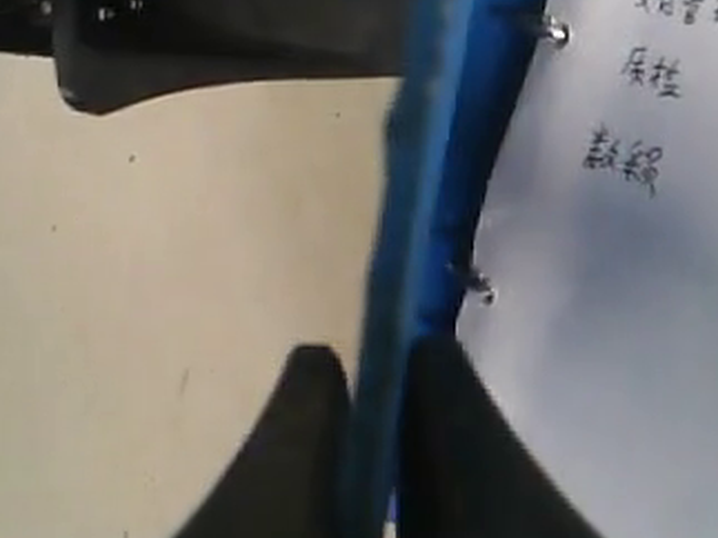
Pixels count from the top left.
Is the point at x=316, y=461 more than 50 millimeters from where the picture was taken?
yes

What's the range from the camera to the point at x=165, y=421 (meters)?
about 0.358 meters

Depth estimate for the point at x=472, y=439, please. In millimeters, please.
about 97 millimeters

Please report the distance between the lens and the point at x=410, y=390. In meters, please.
about 0.107 meters

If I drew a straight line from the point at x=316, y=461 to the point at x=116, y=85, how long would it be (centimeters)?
about 13.6 centimeters

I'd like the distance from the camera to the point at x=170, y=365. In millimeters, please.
about 369 millimeters

